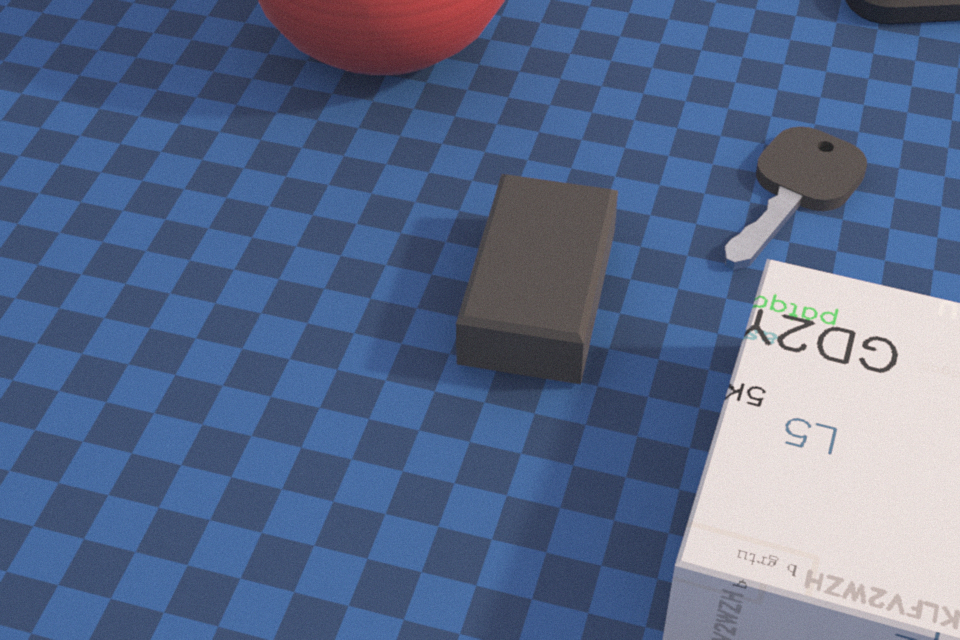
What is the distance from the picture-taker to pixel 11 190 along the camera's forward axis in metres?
0.355

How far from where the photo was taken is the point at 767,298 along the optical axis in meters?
0.294

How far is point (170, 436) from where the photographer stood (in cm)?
30.5

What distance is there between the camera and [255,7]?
0.403m

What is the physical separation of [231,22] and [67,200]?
7.5 cm

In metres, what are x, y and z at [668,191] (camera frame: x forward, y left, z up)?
(0.354, -0.044, 0.030)

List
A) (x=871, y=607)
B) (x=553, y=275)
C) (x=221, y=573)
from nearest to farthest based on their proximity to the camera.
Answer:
(x=871, y=607) < (x=221, y=573) < (x=553, y=275)

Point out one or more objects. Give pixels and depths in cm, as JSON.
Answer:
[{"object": "block", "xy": [537, 279], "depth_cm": 31.3}]

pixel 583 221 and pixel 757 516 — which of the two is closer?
pixel 757 516

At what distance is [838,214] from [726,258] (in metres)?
0.033

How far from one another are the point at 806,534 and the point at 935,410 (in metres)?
0.038

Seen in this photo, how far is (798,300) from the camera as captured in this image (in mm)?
293

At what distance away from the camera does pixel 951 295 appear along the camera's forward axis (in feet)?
1.086

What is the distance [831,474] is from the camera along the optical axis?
0.870ft

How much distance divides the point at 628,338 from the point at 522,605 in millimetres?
70

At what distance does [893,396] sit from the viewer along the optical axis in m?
0.277

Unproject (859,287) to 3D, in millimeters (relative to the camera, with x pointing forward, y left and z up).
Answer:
(296, -74, 6)

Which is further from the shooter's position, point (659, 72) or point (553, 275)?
point (659, 72)
